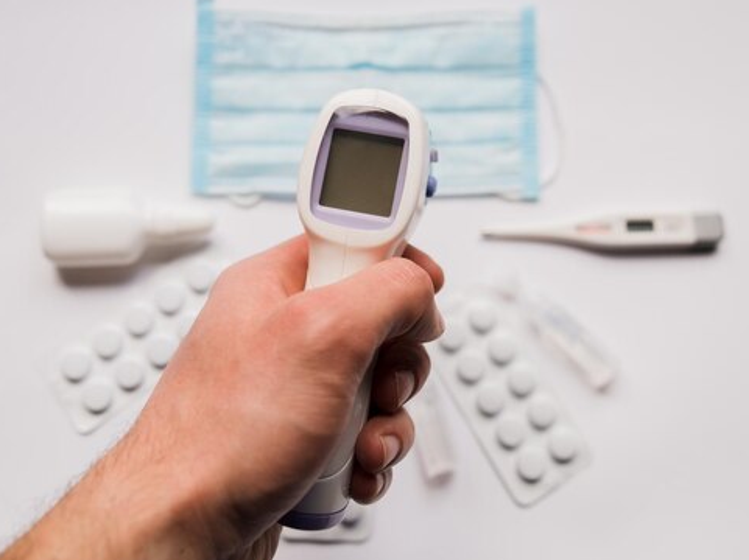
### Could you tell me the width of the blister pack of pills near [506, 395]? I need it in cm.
4.1 cm

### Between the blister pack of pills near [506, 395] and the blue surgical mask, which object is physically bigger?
the blue surgical mask

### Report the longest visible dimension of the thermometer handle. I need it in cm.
10.2 cm

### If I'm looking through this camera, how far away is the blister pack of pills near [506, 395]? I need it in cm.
43.5 cm

